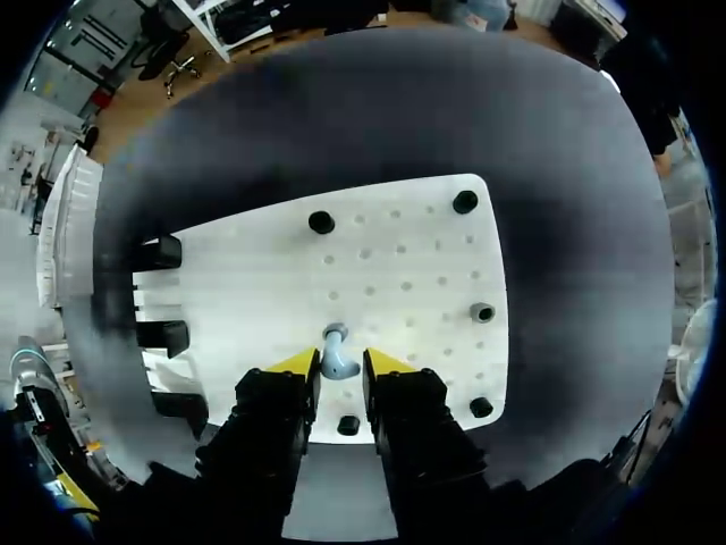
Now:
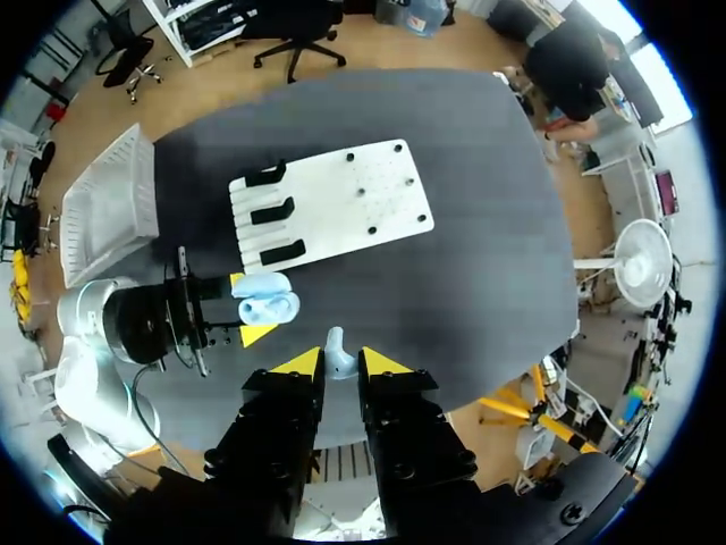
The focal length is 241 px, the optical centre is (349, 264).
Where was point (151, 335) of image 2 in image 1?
moved
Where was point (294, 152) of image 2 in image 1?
[215, 199]
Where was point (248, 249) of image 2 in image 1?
[153, 370]
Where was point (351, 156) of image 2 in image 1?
[320, 219]
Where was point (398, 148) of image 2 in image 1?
[462, 200]
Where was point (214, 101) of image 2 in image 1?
hidden
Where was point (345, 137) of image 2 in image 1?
[323, 162]
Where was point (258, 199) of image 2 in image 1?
[156, 292]
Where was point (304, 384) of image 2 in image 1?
on the gripper
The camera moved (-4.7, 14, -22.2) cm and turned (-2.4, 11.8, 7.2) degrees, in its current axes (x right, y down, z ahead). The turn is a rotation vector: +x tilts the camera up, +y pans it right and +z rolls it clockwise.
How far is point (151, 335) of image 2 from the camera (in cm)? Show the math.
Match in image 1: it moved, so can't triangulate
Depth ≈ 14.7 cm
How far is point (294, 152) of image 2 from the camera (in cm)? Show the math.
Match in image 1: (215, 199)
Lens distortion: too large to triangulate
Depth ≈ 35.3 cm
